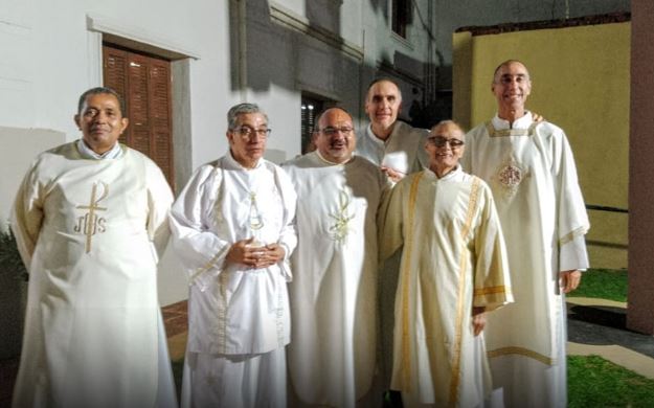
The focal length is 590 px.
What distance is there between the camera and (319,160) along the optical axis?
3.42m

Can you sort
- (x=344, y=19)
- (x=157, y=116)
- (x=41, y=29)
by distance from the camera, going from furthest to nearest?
(x=344, y=19)
(x=157, y=116)
(x=41, y=29)

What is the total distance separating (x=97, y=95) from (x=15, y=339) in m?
2.43

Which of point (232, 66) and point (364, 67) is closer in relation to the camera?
point (232, 66)

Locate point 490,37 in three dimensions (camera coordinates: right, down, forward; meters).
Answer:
(2.66, -2.71, 9.62)

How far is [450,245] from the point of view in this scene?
10.1 feet

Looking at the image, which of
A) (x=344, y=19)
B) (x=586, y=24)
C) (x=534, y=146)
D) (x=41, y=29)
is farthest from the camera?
(x=344, y=19)

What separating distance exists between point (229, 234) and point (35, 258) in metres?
0.93

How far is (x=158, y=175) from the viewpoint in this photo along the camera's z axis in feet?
10.0

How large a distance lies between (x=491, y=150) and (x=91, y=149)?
222 cm

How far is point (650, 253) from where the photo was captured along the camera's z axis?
5363mm

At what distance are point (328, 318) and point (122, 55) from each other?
3792 mm

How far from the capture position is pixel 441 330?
3.06 meters

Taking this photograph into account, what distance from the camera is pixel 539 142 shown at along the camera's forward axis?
344cm

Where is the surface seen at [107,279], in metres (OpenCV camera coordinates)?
(-1.05, 0.36, 2.83)

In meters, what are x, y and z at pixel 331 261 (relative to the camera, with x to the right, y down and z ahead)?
(0.02, 0.32, 3.30)

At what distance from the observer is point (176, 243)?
2.99 metres

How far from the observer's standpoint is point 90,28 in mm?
5176

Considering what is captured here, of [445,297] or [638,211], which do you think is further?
[638,211]

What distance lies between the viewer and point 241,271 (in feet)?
9.93

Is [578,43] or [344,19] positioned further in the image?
[344,19]

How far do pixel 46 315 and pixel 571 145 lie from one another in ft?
28.0

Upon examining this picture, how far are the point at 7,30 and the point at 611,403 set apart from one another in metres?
4.98
